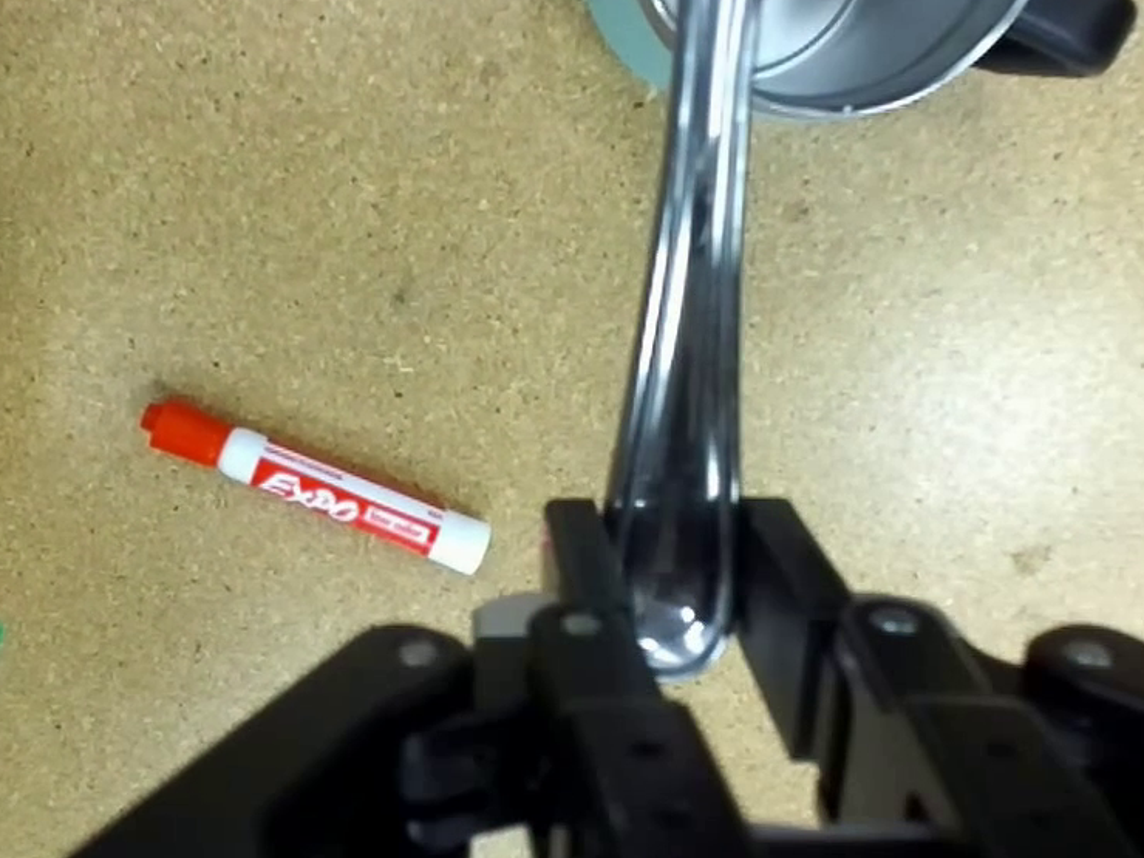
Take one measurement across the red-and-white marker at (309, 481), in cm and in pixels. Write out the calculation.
Physical size ≈ 12.4 cm
Edge pixels: (144, 414), (484, 552)
Size in the image = √((484 - 144)² + (552 - 414)²) = 367 px
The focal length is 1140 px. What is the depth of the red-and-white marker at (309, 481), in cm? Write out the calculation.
Distance = focal length · physical size / size in the image = 1140 · 12.4 / 367 = 38.5 cm
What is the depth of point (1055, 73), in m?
0.269
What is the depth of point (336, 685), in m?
0.114
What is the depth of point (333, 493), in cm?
37.9
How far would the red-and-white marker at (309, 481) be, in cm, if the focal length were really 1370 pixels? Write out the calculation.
Distance = focal length · physical size / size in the image = 1370 · 12.4 / 367 = 46.3 cm
